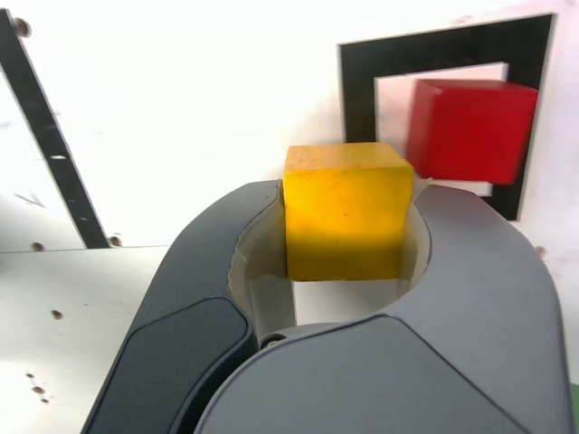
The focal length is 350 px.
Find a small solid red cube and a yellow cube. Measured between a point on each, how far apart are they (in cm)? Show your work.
Small solid red cube: pixel (469, 131), depth ~ 14.6 cm
Yellow cube: pixel (346, 192), depth ~ 10.3 cm
Offset across the image ~ 6.5 cm
Depth offset = 14.6 - 10.3 = 4.3 cm
Straight-line distance = sqrt(offset across the image**2 + depth offset**2) = sqrt(6.5**2 + 4.3**2) = 7.8 cm
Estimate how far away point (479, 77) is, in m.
0.174
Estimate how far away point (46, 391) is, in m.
0.346
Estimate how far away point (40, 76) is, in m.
0.201
